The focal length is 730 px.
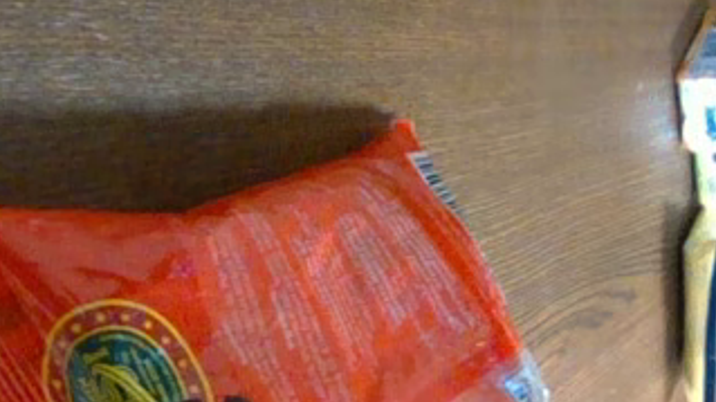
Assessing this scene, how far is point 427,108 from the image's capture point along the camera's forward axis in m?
0.239

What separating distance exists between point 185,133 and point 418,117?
0.316 feet

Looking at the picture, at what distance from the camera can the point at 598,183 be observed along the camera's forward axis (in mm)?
365

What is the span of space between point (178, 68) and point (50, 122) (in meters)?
0.034

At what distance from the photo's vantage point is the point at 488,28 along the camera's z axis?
0.266m

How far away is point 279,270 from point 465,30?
0.149m

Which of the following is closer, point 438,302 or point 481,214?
point 438,302

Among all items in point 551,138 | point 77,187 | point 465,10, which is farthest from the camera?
point 551,138

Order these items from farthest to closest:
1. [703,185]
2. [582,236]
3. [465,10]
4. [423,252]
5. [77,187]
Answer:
[703,185] > [582,236] > [465,10] > [423,252] > [77,187]

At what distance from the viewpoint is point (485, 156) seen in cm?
27.4

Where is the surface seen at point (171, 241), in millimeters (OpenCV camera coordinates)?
(-31, 7, 119)

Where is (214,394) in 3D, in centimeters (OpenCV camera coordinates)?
(-2.2, 3.0, 11.1)

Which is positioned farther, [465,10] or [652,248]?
[652,248]

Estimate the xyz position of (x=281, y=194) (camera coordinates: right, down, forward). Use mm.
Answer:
(-15, -1, 145)

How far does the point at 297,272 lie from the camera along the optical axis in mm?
134

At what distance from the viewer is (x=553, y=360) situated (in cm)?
34.4

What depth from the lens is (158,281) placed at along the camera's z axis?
0.113 meters

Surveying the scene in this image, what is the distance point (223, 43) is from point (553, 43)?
7.18 inches

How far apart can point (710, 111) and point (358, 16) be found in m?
0.315

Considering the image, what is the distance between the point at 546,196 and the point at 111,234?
23.6cm

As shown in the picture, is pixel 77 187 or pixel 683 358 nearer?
pixel 77 187

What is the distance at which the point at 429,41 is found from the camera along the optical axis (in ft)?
0.773

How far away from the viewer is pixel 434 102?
0.794ft
